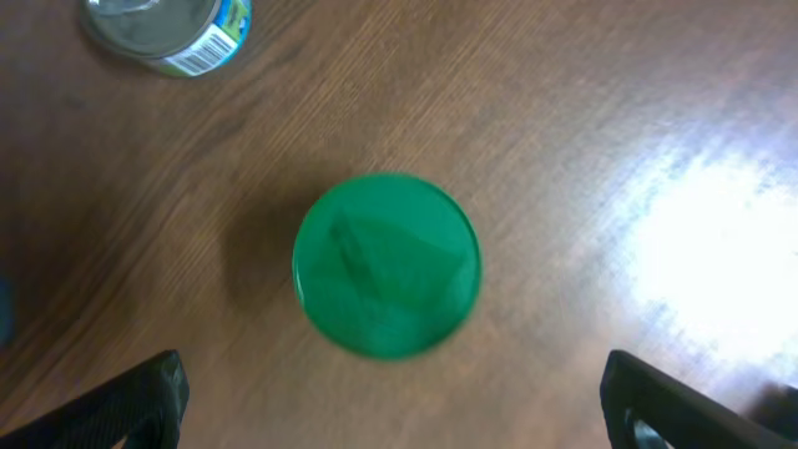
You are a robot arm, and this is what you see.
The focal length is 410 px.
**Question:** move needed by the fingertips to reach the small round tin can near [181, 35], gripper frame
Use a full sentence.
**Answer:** The gripper-frame move from the fingertips to the small round tin can near [181, 35] is 10.5 cm left, 7.3 cm up and 14.4 cm forward.

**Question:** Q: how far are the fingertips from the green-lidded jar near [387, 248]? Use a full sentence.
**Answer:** Right now, the green-lidded jar near [387, 248] is 5.0 cm from the gripper tips.

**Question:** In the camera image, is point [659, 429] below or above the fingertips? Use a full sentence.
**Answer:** In the camera image, point [659, 429] is below the fingertips.

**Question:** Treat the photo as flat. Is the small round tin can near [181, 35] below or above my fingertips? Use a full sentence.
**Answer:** In the photo, the small round tin can near [181, 35] is above the fingertips.

